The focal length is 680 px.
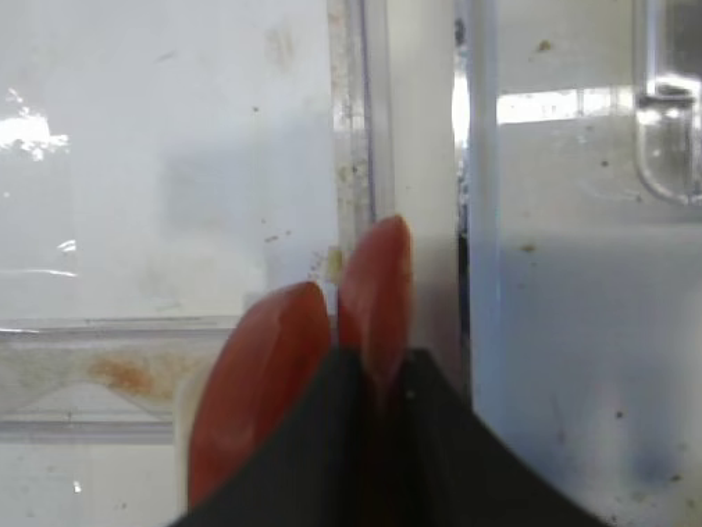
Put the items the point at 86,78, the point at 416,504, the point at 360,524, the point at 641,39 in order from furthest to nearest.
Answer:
the point at 86,78 > the point at 641,39 > the point at 360,524 > the point at 416,504

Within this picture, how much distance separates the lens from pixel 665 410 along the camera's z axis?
0.179m

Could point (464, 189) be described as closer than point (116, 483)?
Yes

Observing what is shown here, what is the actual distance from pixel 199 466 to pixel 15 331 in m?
0.115

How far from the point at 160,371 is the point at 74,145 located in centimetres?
7.2

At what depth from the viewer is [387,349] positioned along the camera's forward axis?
0.111 m

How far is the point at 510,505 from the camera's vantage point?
0.230 feet

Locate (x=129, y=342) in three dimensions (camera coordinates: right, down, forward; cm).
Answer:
(-6.6, 2.4, 20.7)

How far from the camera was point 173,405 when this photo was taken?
0.207m

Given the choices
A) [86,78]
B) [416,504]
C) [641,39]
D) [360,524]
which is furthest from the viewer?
[86,78]

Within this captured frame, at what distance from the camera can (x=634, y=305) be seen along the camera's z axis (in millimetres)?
178

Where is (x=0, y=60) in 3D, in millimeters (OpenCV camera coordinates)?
(-104, -61, 206)

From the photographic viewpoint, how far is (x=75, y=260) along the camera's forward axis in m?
0.208

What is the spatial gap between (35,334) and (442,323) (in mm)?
124

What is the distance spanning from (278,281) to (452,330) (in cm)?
5.1

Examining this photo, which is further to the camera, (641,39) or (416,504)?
(641,39)

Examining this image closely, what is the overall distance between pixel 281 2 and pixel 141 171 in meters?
0.064

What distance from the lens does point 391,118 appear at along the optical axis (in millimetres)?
186

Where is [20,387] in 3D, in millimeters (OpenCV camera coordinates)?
(-101, 38, 215)

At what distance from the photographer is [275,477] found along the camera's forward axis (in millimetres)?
78

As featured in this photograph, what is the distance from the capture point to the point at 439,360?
190 millimetres

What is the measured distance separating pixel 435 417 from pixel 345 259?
0.104 metres

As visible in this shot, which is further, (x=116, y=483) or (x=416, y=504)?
(x=116, y=483)
